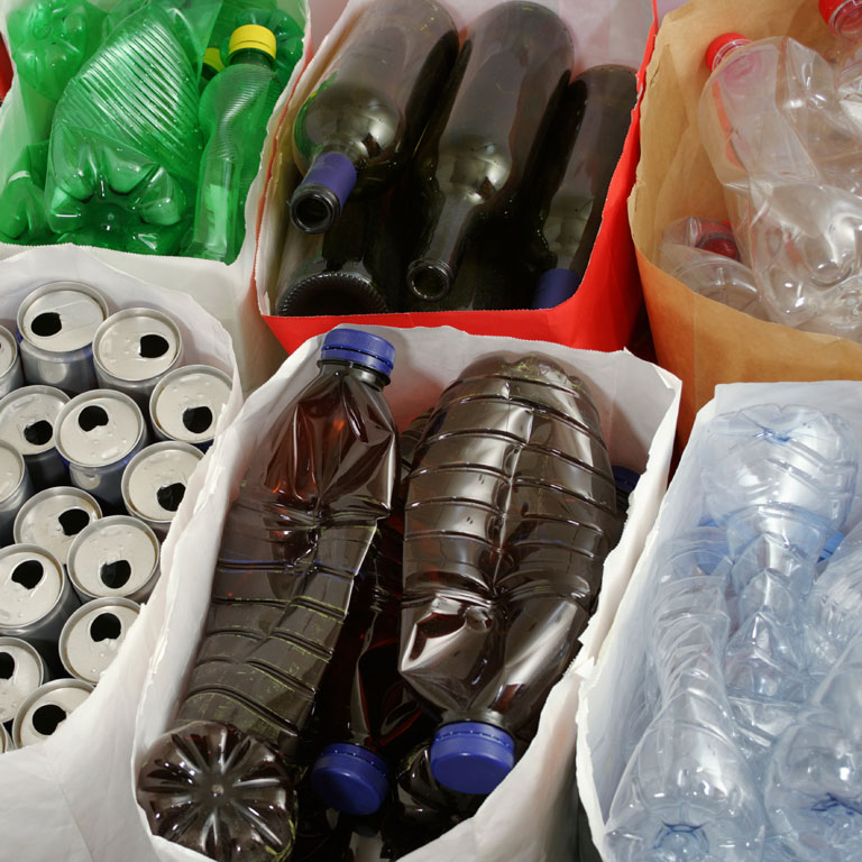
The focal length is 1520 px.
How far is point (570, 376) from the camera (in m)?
0.870
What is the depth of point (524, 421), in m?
0.828
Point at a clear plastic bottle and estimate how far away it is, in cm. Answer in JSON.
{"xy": [501, 557], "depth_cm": 78.8}
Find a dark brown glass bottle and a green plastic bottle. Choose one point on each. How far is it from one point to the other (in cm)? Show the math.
Dark brown glass bottle: at (579, 177), depth ≈ 97.6 cm
Green plastic bottle: at (231, 143), depth ≈ 105.1 cm
Offset across the image ≈ 23.5 cm
Depth offset = 105.1 − 97.6 = 7.5 cm
Distance = √(offset across the image² + depth offset²) = √(23.5² + 7.5²) = 24.7 cm
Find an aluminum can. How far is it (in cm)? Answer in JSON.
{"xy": [100, 441], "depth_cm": 86.3}
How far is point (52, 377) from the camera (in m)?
0.906
